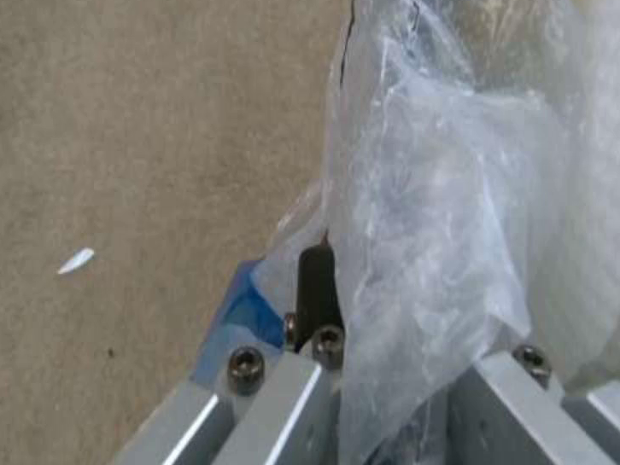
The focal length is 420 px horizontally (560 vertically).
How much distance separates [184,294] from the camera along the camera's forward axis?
36.1 cm

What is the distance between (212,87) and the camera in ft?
1.40

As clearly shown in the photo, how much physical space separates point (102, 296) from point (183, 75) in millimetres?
183

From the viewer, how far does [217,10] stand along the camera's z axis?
45.5cm

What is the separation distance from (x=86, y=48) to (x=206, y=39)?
116 mm

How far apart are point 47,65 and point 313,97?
0.857 ft

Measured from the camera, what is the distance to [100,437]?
0.32 metres

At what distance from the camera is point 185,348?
0.35 metres

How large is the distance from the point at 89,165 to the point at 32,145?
0.174 ft

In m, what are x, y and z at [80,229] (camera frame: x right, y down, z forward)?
(-0.197, -0.002, 0.359)

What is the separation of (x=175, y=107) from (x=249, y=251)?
0.13 metres

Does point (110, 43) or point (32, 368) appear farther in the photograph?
point (110, 43)

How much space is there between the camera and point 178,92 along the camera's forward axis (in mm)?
417

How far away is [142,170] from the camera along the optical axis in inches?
15.15

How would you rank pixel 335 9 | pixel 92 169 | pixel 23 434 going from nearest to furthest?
pixel 23 434, pixel 92 169, pixel 335 9

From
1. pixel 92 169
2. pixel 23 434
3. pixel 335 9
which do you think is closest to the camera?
pixel 23 434

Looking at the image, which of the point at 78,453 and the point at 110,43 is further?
the point at 110,43

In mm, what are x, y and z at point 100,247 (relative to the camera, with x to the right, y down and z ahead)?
(-179, 9, 357)

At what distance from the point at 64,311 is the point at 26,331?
0.097 ft

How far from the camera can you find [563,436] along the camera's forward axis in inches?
2.63

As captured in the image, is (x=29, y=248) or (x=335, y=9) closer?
(x=29, y=248)

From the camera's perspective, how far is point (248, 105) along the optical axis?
0.43 m

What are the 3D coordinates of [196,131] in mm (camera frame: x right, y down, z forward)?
(-110, -73, 407)
